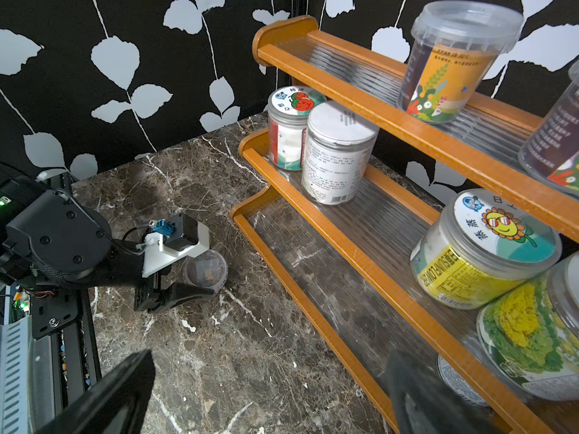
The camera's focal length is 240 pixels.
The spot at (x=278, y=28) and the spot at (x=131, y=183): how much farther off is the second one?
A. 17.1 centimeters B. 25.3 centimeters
B
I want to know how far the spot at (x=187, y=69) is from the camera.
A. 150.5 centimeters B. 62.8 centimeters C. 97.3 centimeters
B
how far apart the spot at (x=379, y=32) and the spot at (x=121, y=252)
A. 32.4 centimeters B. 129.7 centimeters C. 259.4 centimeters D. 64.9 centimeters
D
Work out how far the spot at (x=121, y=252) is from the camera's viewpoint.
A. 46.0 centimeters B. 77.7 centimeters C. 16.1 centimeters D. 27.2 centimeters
D
